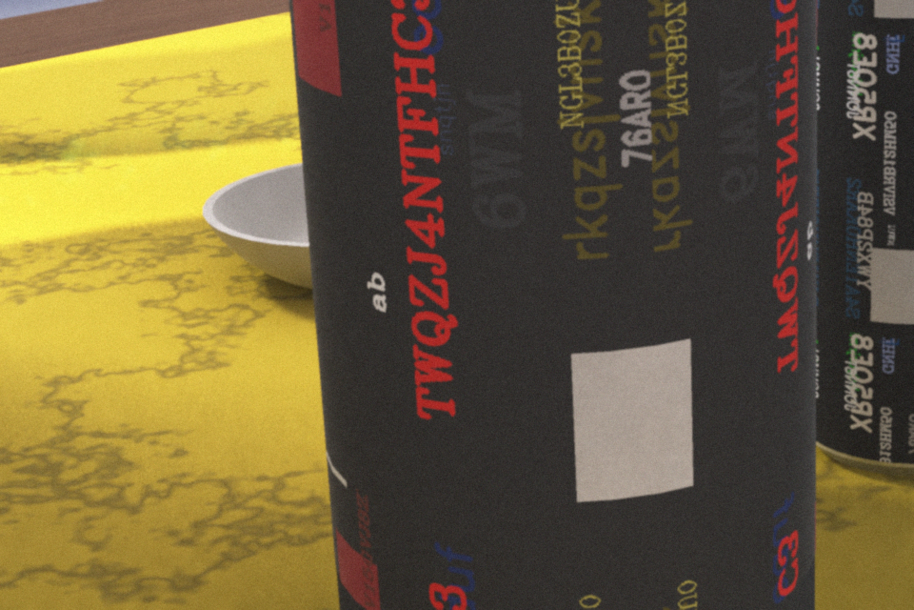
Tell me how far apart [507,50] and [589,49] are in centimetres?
1.2

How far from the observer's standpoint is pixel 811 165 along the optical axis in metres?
0.348

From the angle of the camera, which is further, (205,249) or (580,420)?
(205,249)

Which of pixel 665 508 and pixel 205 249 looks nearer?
pixel 665 508

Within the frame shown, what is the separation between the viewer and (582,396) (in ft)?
1.085

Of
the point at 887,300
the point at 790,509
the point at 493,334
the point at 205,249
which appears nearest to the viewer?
the point at 493,334

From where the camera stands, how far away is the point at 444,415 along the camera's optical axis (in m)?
0.338

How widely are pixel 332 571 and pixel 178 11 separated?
4919mm

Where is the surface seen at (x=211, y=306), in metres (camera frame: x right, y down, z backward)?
(-0.075, 0.000, -0.642)

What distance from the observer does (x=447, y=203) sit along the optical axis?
32.4 cm

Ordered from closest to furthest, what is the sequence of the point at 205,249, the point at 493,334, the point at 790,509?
the point at 493,334 → the point at 790,509 → the point at 205,249

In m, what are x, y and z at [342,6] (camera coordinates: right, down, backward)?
(-0.018, -0.046, -0.325)

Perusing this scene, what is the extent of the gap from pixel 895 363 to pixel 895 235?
3.1 centimetres

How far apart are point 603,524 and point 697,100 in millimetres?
70

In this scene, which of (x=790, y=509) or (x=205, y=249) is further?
(x=205, y=249)

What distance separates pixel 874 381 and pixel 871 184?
48mm

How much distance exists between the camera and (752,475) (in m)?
0.347

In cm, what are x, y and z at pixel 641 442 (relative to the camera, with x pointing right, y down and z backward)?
(2.9, 2.2, -33.5)

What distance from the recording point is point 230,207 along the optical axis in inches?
26.51

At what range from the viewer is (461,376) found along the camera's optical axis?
13.14 inches

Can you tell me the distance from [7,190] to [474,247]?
0.483 metres

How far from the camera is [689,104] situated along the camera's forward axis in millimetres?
319

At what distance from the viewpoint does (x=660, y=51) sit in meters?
0.315
